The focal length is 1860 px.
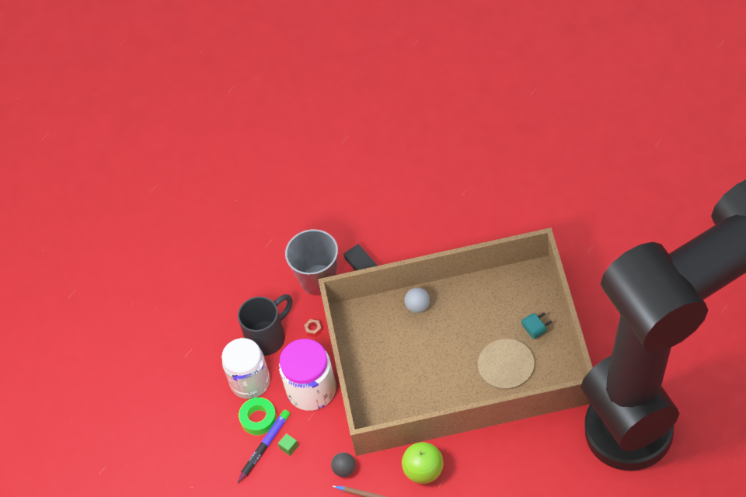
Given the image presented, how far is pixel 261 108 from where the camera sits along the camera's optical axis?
3419 millimetres

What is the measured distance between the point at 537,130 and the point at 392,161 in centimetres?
26.5

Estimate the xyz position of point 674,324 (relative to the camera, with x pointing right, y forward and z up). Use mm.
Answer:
(425, 2629, -108)

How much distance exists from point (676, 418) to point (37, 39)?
57.58 inches

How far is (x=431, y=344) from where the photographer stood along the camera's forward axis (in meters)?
3.11

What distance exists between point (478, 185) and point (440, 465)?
565mm

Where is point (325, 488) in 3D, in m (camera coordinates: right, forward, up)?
(-0.075, 2.992, -0.386)

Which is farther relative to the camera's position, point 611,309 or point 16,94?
point 16,94

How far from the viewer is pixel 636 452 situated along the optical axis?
9.612ft

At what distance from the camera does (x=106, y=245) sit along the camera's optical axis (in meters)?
3.29

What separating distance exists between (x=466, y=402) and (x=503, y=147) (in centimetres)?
51.4

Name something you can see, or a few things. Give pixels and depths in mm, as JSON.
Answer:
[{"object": "nut", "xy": [311, 324], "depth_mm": 3151}]

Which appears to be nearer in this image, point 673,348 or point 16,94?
point 673,348

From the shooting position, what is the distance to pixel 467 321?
123.09 inches

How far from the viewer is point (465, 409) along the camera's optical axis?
2958 millimetres

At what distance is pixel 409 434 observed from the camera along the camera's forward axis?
2.99m

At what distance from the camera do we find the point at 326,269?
3.11m
